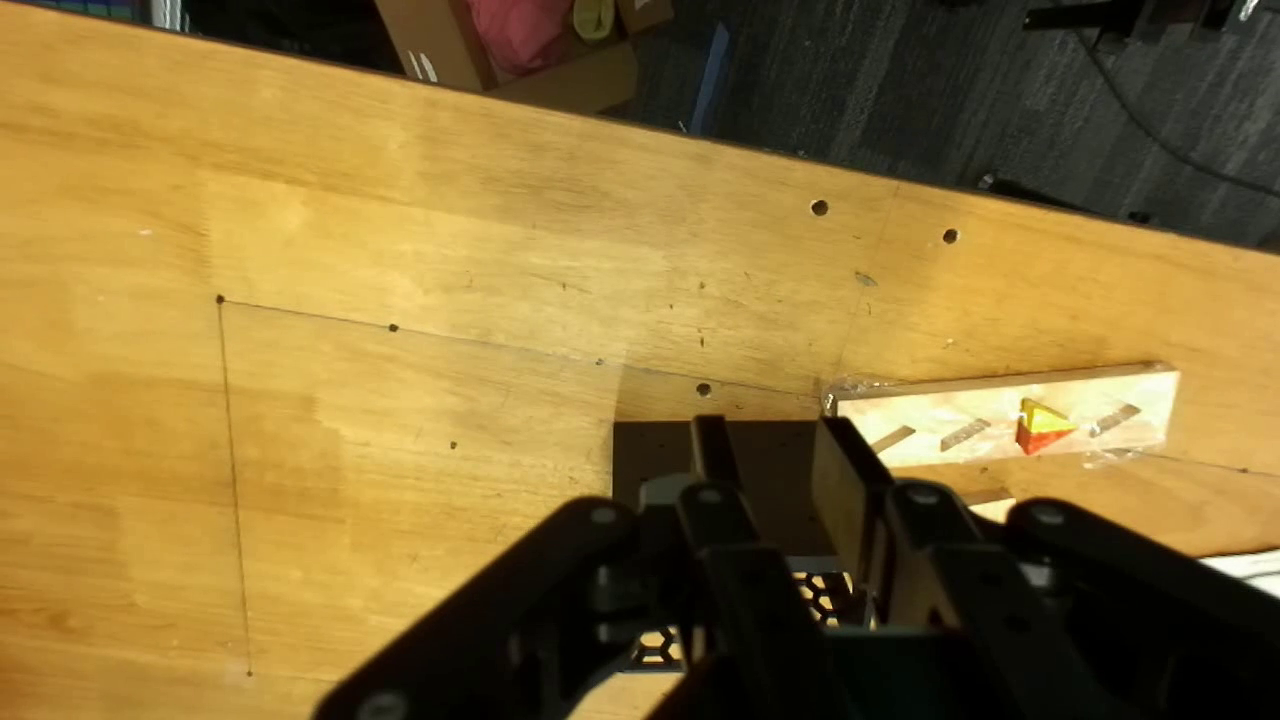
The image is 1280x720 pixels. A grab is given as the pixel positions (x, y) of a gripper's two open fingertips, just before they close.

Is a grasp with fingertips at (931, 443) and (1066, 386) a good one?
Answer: No

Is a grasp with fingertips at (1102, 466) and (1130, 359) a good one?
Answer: No

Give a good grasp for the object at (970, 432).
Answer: [[992, 464], [1006, 362]]

